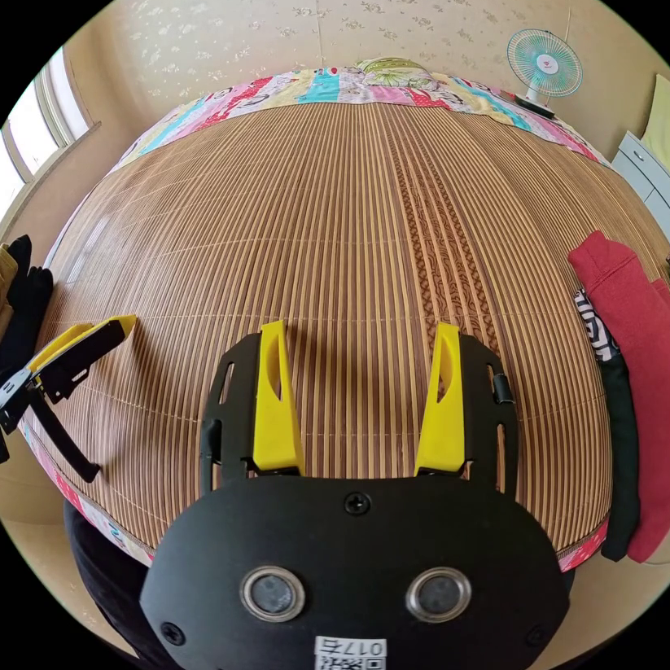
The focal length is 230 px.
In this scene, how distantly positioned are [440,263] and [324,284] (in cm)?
10.3

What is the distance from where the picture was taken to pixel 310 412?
147 mm

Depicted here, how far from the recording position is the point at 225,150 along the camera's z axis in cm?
32.2

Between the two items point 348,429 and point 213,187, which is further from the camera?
point 213,187

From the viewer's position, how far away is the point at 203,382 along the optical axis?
16.2 cm

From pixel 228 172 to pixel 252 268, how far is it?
227 millimetres

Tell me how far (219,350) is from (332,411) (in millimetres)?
101

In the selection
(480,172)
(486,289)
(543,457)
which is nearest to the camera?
(543,457)

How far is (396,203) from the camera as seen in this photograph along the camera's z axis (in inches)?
8.39

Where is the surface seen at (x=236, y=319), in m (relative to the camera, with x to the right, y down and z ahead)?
(-0.081, -0.012, 0.180)

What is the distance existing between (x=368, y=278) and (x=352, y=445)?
0.126m

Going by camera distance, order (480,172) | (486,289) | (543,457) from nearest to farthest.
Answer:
(543,457), (486,289), (480,172)

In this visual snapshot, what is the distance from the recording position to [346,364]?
156 millimetres

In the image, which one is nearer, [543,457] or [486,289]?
[543,457]

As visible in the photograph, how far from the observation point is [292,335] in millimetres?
168

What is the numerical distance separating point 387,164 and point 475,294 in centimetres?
21.1

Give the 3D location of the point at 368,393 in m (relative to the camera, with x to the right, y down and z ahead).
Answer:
(0.022, 0.039, 0.148)

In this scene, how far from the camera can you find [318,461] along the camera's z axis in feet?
0.440

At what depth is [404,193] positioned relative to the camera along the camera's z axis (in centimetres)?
21.9

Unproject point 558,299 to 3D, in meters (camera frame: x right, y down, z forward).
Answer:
(0.211, -0.032, 0.150)

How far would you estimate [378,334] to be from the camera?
0.163m

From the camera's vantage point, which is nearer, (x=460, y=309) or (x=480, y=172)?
(x=460, y=309)

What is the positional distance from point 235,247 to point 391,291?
0.528 feet
